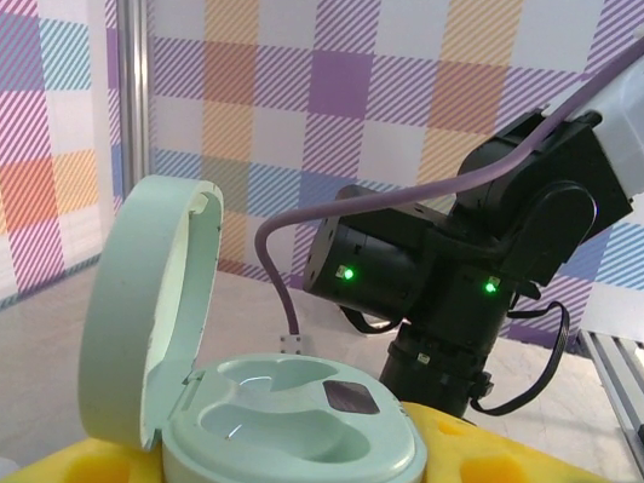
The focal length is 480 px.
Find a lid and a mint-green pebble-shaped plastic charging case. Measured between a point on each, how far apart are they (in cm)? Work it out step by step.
Lid: pixel (153, 288), depth: about 5.7 cm
Mint-green pebble-shaped plastic charging case: pixel (322, 469), depth: about 5.6 cm
Offset in the image plane: about 3.0 cm
Depth offset = 5.7 - 5.6 = 0.1 cm
Total distance = sqrt(offset in the image plane^2 + depth offset^2) = sqrt(3.0^2 + 0.1^2) = 3.0 cm
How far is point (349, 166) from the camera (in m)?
0.719
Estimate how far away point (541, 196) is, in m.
0.235
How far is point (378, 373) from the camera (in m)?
0.534
